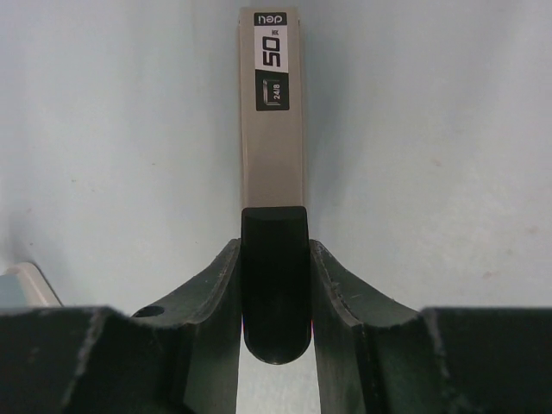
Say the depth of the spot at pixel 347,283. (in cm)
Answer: It's roughly 9.4 cm from the lens.
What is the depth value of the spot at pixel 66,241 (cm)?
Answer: Around 23.6 cm.
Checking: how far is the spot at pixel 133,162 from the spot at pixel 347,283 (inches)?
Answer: Best guess: 6.4 in.
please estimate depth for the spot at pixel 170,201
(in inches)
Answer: About 8.1 in from the camera.
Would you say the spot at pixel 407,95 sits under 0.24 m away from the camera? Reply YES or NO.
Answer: YES
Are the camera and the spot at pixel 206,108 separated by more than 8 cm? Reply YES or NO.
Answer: YES
